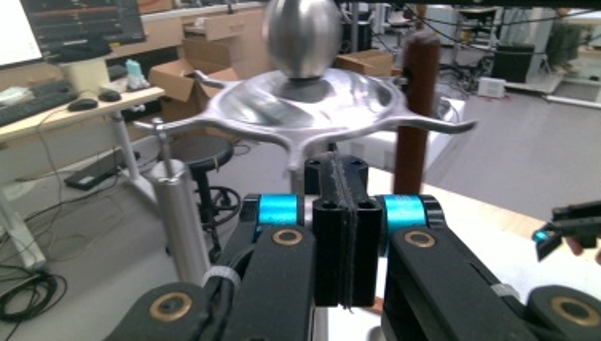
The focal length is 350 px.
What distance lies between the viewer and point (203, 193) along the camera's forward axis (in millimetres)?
1506

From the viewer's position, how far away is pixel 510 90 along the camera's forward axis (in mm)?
3266

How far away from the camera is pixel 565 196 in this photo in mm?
1782

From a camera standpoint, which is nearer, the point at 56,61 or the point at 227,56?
the point at 56,61

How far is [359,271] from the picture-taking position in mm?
85

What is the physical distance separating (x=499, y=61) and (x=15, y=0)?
11.716 feet

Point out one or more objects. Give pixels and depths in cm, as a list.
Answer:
- knob [303,29]: 13.2 cm

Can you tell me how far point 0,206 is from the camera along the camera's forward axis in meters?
1.554

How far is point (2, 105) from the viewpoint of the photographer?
1.349m

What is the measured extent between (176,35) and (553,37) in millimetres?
3453

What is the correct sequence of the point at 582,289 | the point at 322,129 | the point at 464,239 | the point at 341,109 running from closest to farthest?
the point at 322,129 < the point at 341,109 < the point at 582,289 < the point at 464,239

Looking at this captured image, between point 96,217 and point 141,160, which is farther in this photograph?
point 141,160

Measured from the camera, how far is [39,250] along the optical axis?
4.748 feet

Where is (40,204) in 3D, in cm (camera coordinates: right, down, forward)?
(-142.7, 18.8, 188.6)

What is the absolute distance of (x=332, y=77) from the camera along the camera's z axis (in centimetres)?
15.1

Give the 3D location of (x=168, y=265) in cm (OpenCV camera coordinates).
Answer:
(-56.3, 40.3, 147.3)

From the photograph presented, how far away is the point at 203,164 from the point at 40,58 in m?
0.854

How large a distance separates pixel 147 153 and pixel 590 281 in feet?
7.830
